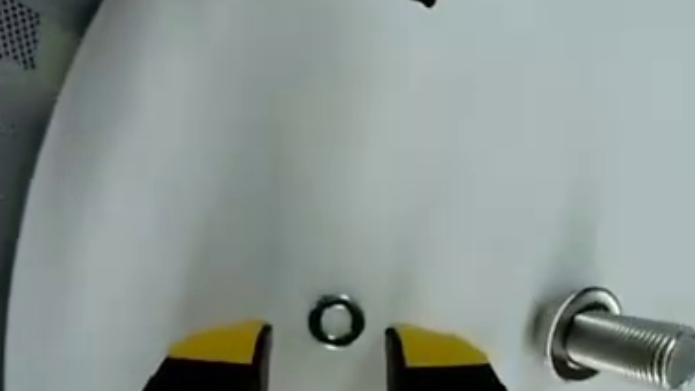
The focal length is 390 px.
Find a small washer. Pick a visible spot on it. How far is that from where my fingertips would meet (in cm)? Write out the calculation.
Where the fingertips would meet: pixel (323, 336), depth ≈ 12.5 cm
Small washer: pixel (336, 321), depth ≈ 12.7 cm
Ahead = object depth - fingertip depth = 12.7 - 12.5 = 0.2 cm
Right of the fingertips ≈ 0.4 cm
Down from the fingertips ≈ -0.5 cm
Total distance = √(ahead² + right² + down²) = √(0.2² + 0.4² + (-0.5)²) = 0.7 cm
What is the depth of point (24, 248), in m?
0.139
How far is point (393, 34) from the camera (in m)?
0.150
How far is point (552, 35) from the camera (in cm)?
14.7
